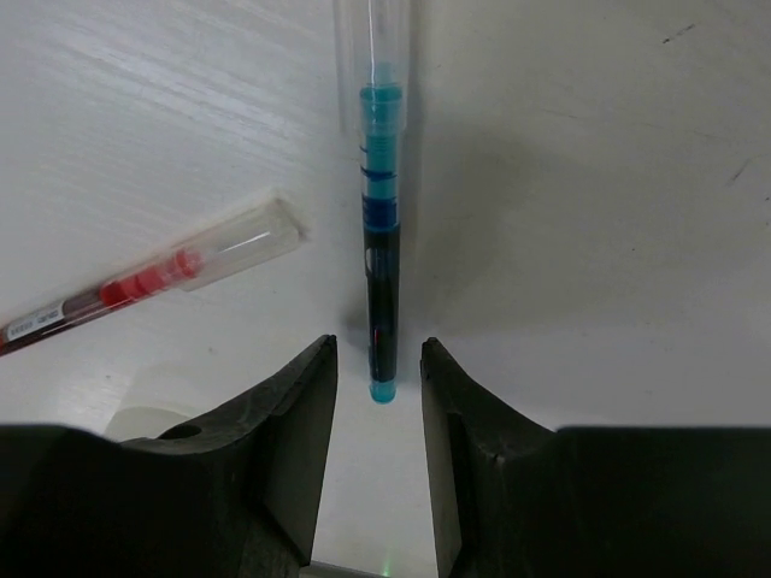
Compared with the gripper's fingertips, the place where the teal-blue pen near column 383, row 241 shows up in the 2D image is higher.
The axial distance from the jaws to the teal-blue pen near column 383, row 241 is 0.5 cm.
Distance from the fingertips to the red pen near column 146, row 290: 7.1 cm.
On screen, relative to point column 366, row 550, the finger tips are higher.
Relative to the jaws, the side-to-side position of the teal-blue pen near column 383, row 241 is 0.3 cm to the right.
